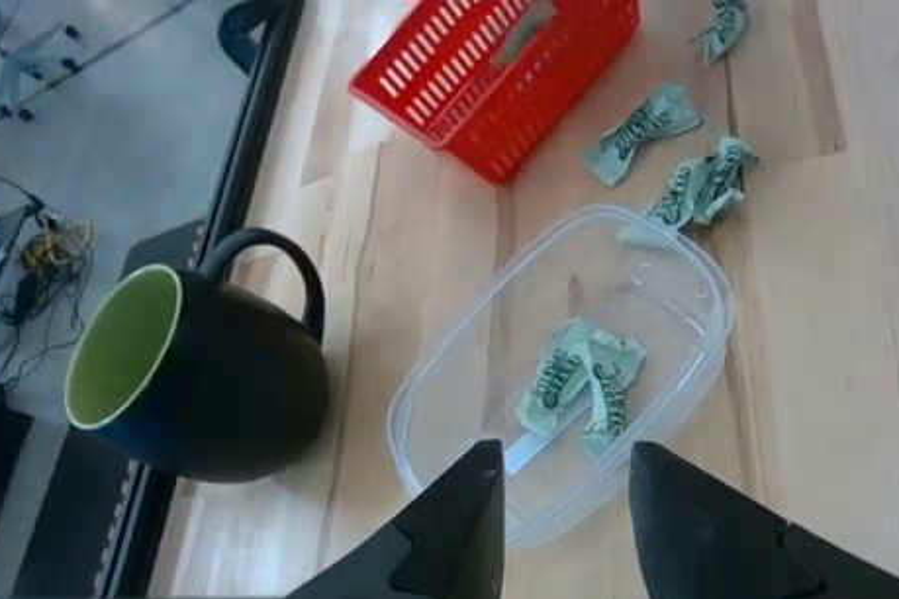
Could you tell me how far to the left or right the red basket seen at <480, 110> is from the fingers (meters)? left by 0.026 meters
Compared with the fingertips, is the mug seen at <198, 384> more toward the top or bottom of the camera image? top
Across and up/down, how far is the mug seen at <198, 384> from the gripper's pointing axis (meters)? left by 0.151 meters, then down by 0.053 meters
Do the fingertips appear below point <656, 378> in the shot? yes
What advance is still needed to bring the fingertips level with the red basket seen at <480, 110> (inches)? 9.7 inches
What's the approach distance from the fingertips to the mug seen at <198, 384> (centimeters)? 16.7 centimeters
